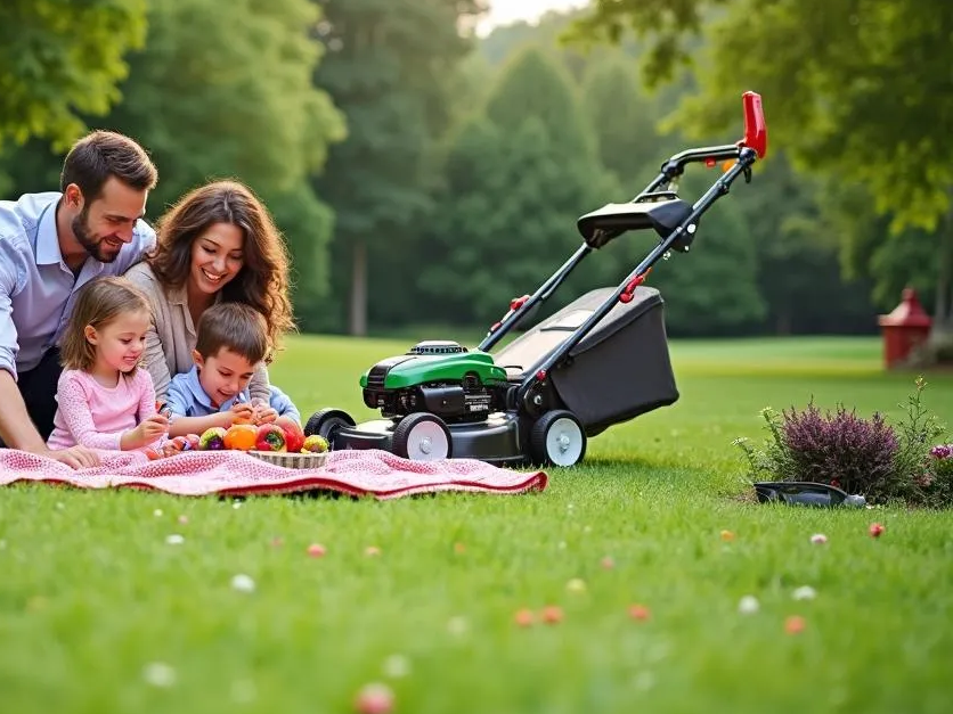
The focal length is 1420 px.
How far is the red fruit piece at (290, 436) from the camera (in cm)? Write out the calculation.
Edge pixels: (282, 416), (298, 452)
True span: about 16.4 cm
Span in pixels = sqrt((298 - 282)^2 + (452 - 416)^2) = 39 px
Depth = focal length * true span / span in pixels = 1420 * 16.4 / 39 = 597.1 cm
